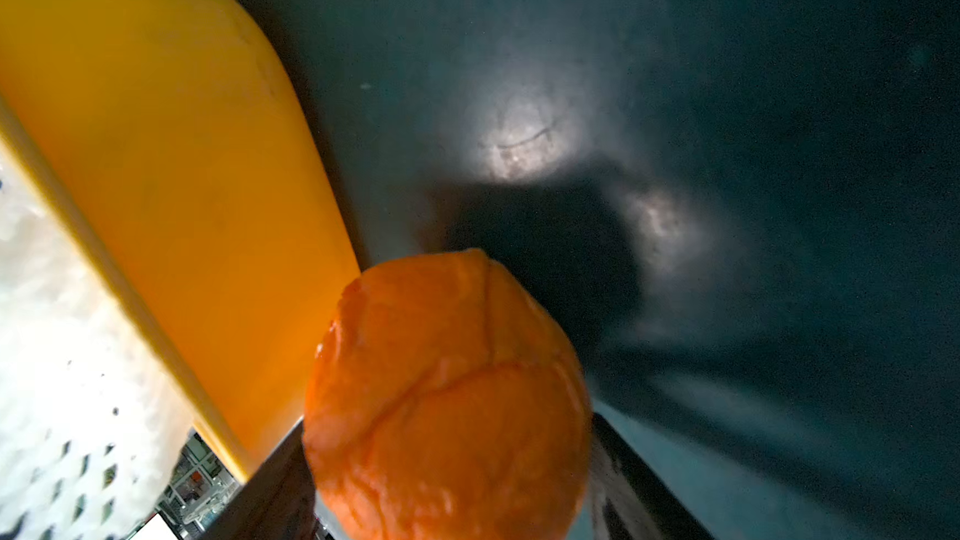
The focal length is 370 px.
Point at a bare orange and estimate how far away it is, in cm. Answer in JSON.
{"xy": [444, 420], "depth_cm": 7.1}
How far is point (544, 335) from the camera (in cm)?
8.2
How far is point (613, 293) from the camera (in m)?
0.086
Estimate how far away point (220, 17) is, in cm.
9.4
